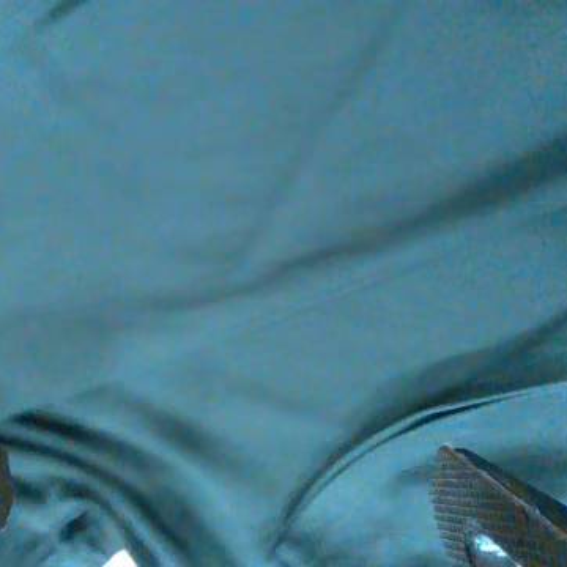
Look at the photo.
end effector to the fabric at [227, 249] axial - 17.4 centimeters
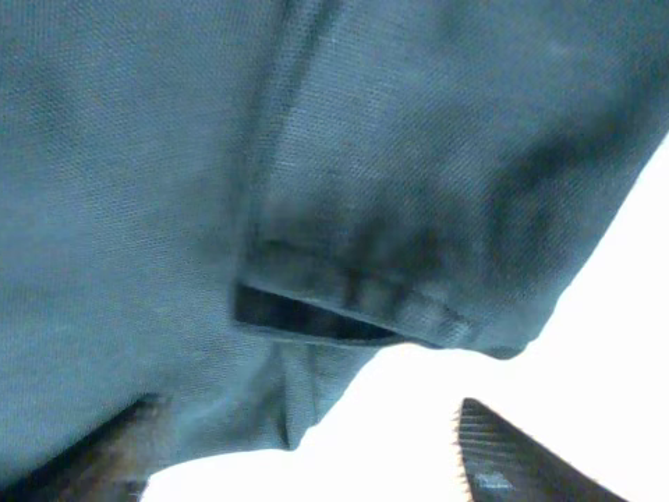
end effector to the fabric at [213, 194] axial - 3.2 centimeters
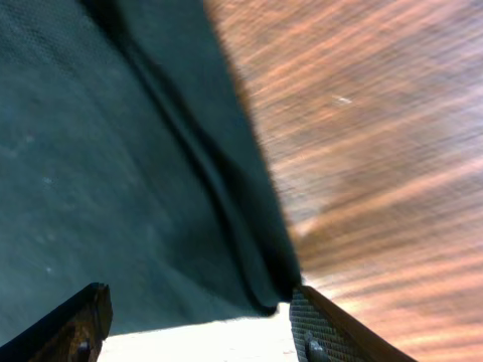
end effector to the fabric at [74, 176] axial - 2.7 centimeters
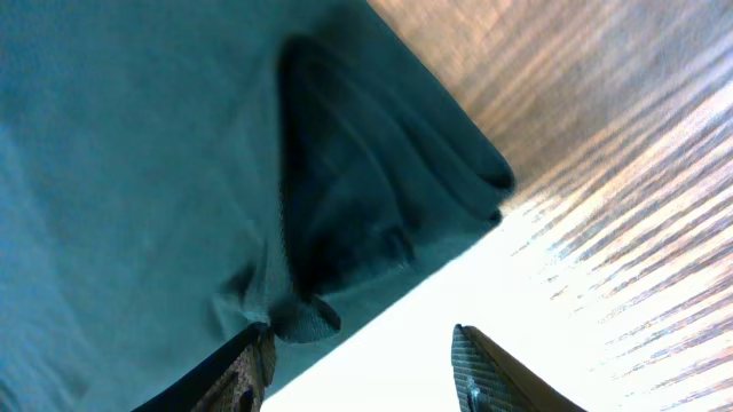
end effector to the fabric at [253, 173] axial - 6.6 centimeters
